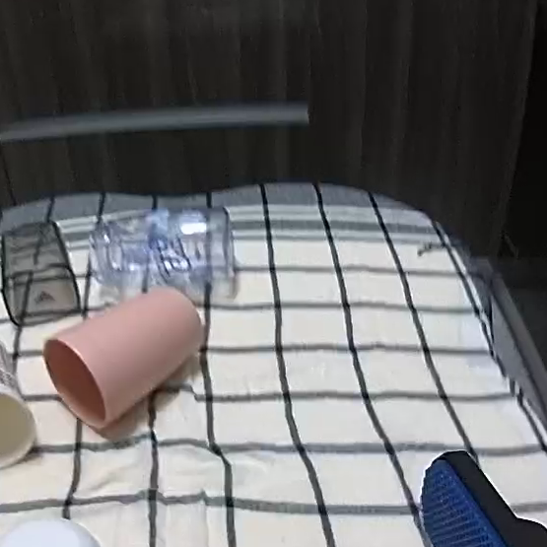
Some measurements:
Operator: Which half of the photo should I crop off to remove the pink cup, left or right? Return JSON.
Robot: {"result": "left"}
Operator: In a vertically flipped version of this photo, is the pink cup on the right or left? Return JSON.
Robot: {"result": "left"}
